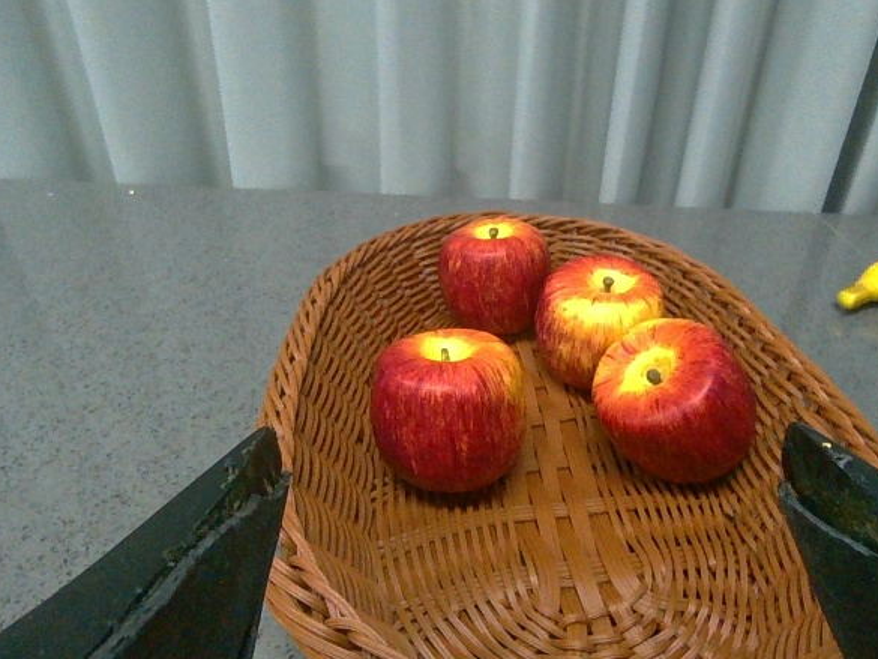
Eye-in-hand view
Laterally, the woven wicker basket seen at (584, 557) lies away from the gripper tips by 40 millimetres right.
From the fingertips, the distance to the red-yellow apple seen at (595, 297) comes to 218 millimetres.
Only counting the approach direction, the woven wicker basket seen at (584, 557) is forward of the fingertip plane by 84 millimetres.
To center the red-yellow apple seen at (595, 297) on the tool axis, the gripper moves 58 millimetres right and 81 millimetres down.
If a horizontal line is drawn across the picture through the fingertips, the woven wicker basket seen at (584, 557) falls below it.
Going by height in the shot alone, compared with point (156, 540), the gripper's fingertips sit higher.
